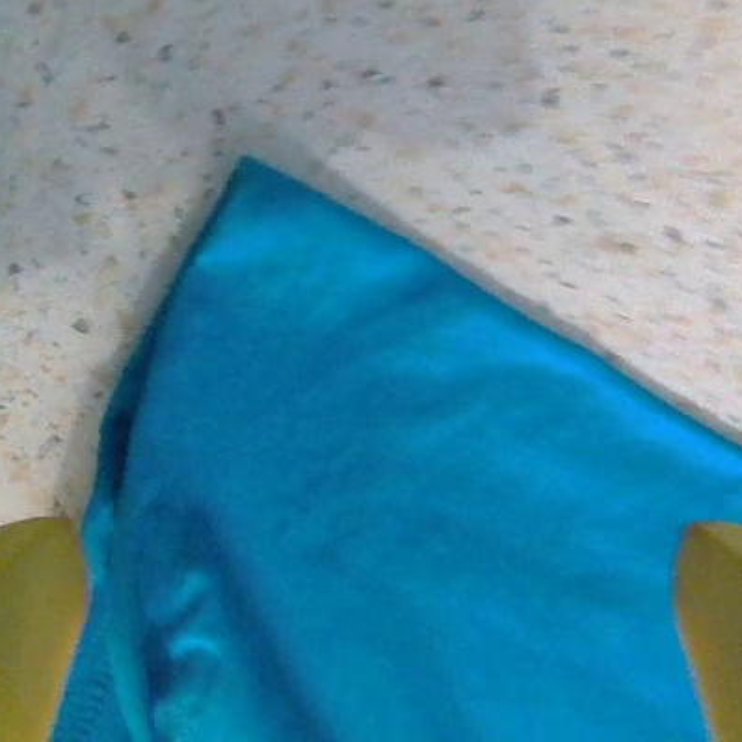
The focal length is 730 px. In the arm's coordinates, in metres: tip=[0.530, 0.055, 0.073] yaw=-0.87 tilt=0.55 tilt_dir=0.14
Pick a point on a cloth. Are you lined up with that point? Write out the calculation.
Cloth: pixel (385, 517)
Going straight down, the gripper lands at: (292, 461)
Offset right in the picture ~ 0.020 m
Offset up in the picture ~ -0.014 m
Picture right, in the arm's axes = (cos(yaw), sin(yaw)) = (cos(-0.87), sin(-0.87)) = (0.645, -0.764)
Picture up, in the arm's axes = (-sin(yaw), cos(yaw)) = (0.764, 0.645)
Move = offset right * picture right + offset up * picture up = 0.020 * (0.645, -0.764) + (-0.014) * (0.764, 0.645) = (0.002, -0.024) m
Goal = tip + move = (0.530, 0.055) + (0.002, -0.024) = (0.532, 0.031) m
Distance to move = sqrt(0.002**2 + (-0.024)**2) = 0.024 m
Lined up (within 0.02 m)? 0.024 >= 0.02, so no
